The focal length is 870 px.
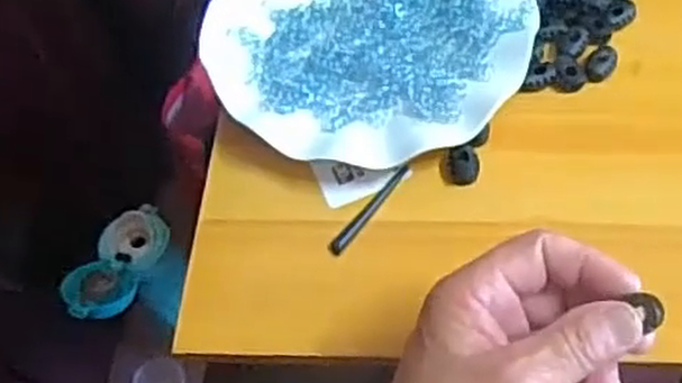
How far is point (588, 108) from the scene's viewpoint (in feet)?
1.604

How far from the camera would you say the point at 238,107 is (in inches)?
19.29

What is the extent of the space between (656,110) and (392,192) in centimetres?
16.0

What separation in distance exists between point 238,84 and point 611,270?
0.245 meters

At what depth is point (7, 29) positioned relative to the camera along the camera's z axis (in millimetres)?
743

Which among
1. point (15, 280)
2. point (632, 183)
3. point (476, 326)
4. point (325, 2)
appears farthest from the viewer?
point (15, 280)

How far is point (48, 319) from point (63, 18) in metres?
0.261

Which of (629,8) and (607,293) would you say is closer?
(607,293)

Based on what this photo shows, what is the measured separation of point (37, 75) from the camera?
782mm

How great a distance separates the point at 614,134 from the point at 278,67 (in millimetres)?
196

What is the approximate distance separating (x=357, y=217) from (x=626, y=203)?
149 millimetres

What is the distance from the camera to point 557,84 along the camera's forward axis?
0.492 m

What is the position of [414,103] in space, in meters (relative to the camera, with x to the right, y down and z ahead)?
(0.041, -0.049, 0.487)

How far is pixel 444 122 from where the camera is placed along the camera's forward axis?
476mm

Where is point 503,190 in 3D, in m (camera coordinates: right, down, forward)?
(0.090, -0.001, 0.476)

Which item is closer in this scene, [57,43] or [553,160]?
[553,160]

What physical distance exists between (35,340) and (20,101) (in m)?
0.202

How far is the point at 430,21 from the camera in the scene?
513 mm

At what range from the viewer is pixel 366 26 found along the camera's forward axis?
0.518 meters

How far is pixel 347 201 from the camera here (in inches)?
18.85

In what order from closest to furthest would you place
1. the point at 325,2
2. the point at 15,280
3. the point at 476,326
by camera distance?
1. the point at 476,326
2. the point at 325,2
3. the point at 15,280

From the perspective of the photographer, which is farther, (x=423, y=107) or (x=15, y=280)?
(x=15, y=280)

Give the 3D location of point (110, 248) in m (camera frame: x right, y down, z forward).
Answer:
(-0.200, 0.050, 0.812)
